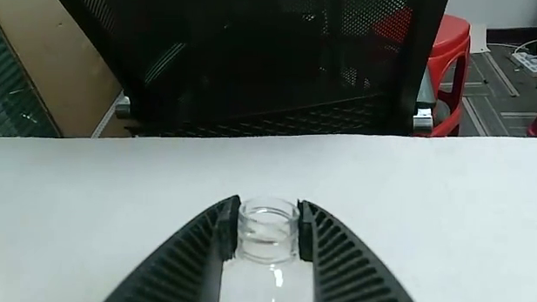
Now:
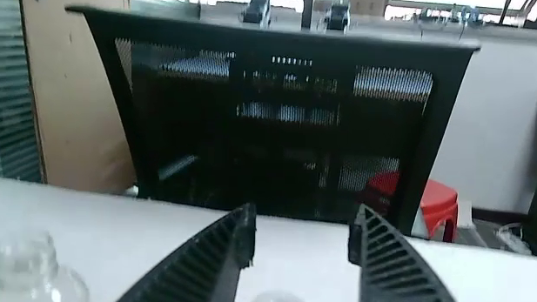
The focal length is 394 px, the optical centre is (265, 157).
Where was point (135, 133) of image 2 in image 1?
[104, 48]
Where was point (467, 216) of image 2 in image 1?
[482, 41]
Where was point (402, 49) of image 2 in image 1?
out of view
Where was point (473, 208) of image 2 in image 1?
[488, 30]
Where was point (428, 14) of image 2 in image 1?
out of view
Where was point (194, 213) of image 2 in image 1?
[182, 147]
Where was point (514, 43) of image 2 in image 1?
out of view
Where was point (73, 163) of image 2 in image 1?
[59, 67]
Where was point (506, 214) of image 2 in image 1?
[524, 30]
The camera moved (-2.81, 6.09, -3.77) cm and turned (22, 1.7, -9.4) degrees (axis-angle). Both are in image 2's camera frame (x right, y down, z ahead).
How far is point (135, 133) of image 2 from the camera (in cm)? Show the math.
Match in image 1: (104, 48)
Lens distortion: small
Corrected for the turn = (104, 48) rotated by (-22, -1.7, 9.4) degrees = (104, 176)
Disparity in y = 176 - 133 = 43 px
Pixels from centre = 176 - 157 = 19 px
Depth = (focal length * move down - pixels from centre * move ahead) / disparity = (394 * 6.09 - 19 * (-3.77)) / 43 = (2399.46 - (-71.63)) / 43 = 2471.09 / 43 = 57.5 cm
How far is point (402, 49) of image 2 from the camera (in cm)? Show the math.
Match in image 1: out of view, so can't triangulate
Depth: about 43.3 cm
